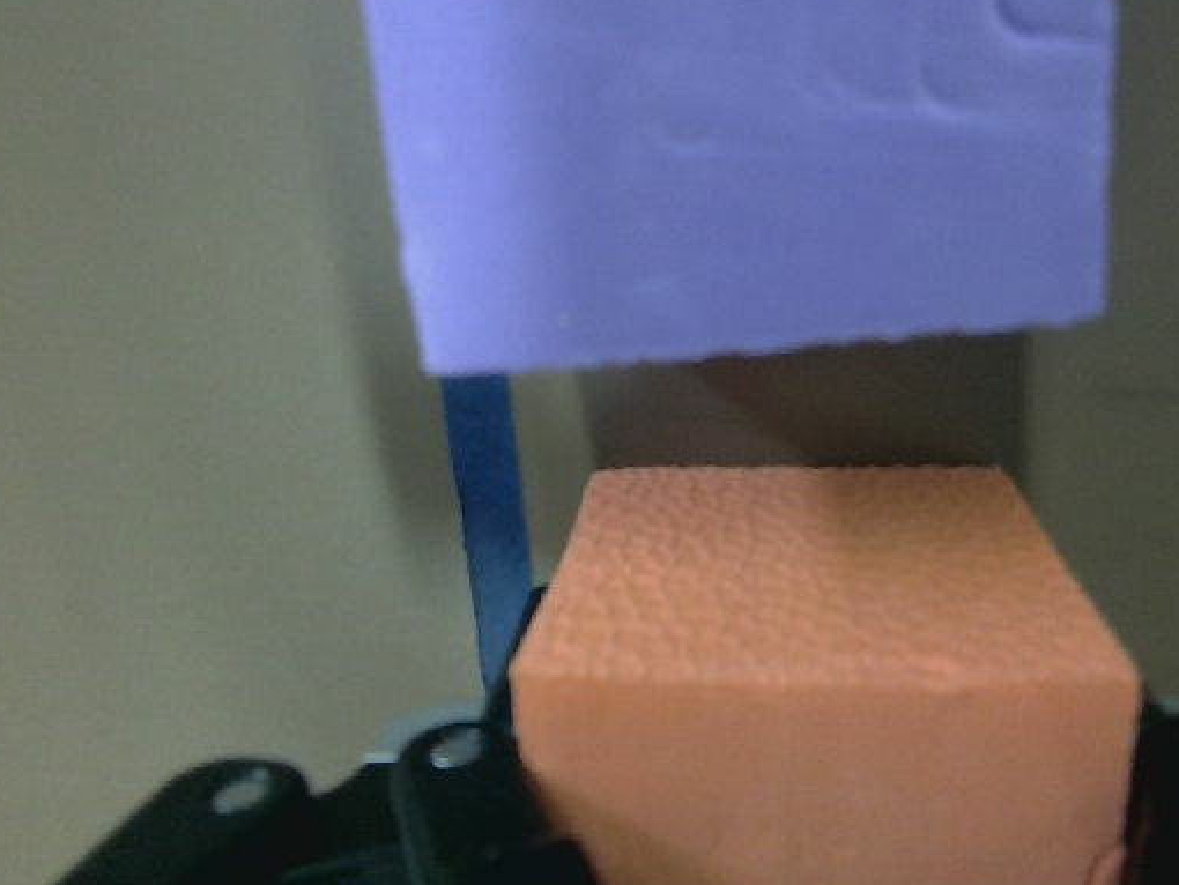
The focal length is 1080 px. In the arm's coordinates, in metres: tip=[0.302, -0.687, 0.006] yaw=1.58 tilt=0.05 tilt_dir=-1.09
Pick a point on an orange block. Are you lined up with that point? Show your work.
Orange block: pixel (828, 698)
Where the gripper would land: (804, 633)
Gap right in the picture ~ 0.002 m
Gap up in the picture ~ 0.020 m (measured in the arm's xy plane; from this camera angle, the point appears below the landing spot)
Picture right, in the arm's axes = (cos(yaw), sin(yaw)) = (cos(1.58), sin(1.58)) = (-0.009, 1.000)
Picture up, in the arm's axes = (-sin(yaw), cos(yaw)) = (-1.000, -0.009)
Move = gap right * picture right + gap up * picture up = 0.002 * (-0.009, 1.000) + 0.020 * (-1.000, -0.009) = (-0.020, 0.002) m
Goal = tip + move = (0.302, -0.687) + (-0.020, 0.002) = (0.282, -0.685) m
Distance to move = sqrt((-0.020)**2 + 0.002**2) = 0.02010 m
Lined up (within 0.02 m)? 0.02010 >= 0.02, so no
